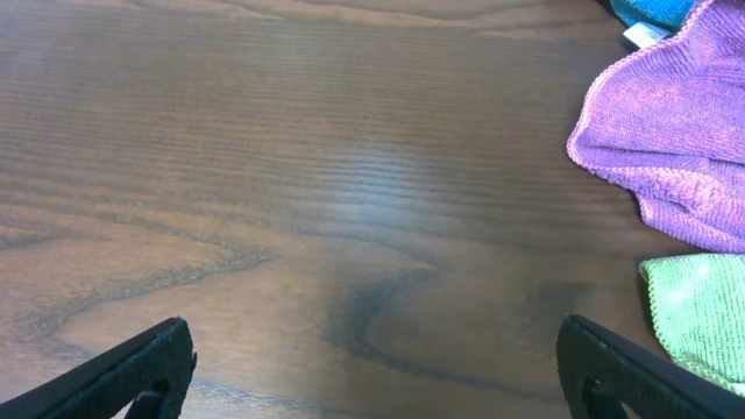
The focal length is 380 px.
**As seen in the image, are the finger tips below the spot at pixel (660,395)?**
no

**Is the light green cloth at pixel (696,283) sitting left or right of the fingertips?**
right

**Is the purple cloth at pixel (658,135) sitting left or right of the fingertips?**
right

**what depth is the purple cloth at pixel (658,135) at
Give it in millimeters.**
roughly 199 mm

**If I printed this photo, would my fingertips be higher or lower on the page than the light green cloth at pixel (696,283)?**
lower

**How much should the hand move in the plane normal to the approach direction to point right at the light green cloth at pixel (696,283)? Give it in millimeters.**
153 mm right and 34 mm down

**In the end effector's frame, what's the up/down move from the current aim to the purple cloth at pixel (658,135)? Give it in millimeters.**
24 mm up

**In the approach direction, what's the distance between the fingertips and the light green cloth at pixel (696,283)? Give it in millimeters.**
roughly 74 mm

